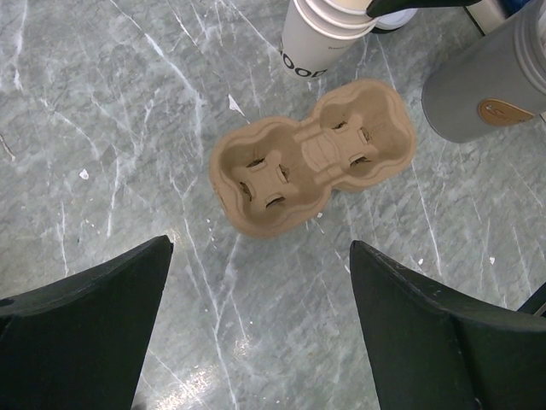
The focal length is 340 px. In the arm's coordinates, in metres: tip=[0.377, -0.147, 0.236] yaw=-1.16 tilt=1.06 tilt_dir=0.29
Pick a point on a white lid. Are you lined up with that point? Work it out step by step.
White lid: at (389, 21)
Going straight down, the gripper lands at: (226, 256)
Offset right in the picture ≈ 0.191 m
Offset up in the picture ≈ 0.294 m
Picture right, in the arm's axes = (cos(yaw), sin(yaw)) = (cos(-1.16), sin(-1.16)) = (0.399, -0.917)
Picture up, in the arm's axes = (-sin(yaw), cos(yaw)) = (0.917, 0.399)
Move = offset right × picture right + offset up × picture up = 0.191 × (0.399, -0.917) + 0.294 × (0.917, 0.399) = (0.346, -0.058) m
New position = tip + move = (0.377, -0.147) + (0.346, -0.058) = (0.723, -0.205) m
Distance to move = √(0.346² + (-0.058)²) = 0.351 m
Lined up (within 0.02 m)? 0.351 ≥ 0.02, so no
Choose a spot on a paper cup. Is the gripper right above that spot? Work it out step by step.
Paper cup: at (311, 49)
Going straight down, the gripper lands at: (226, 256)
Offset right in the picture ≈ 0.073 m
Offset up in the picture ≈ 0.205 m
Picture right, in the arm's axes = (cos(yaw), sin(yaw)) = (cos(-1.16), sin(-1.16)) = (0.399, -0.917)
Picture up, in the arm's axes = (-sin(yaw), cos(yaw)) = (0.917, 0.399)
Move = offset right × picture right + offset up × picture up = 0.073 × (0.399, -0.917) + 0.205 × (0.917, 0.399) = (0.217, 0.015) m
New position = tip + move = (0.377, -0.147) + (0.217, 0.015) = (0.594, -0.132) m
Distance to move = √(0.217² + 0.015²) = 0.218 m
Lined up (within 0.02 m)? 0.218 ≥ 0.02, so no
